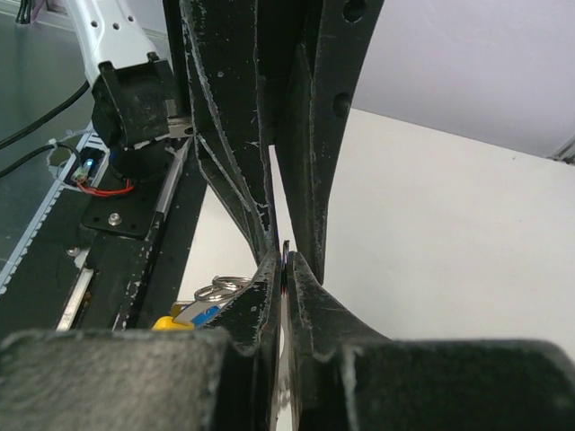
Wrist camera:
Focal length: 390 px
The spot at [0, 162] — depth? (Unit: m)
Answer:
It's 0.442 m away.
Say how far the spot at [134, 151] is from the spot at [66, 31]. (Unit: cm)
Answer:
About 34.6 cm.
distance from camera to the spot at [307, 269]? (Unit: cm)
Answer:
Around 12.0 cm.
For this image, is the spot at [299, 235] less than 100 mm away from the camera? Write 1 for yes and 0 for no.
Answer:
0
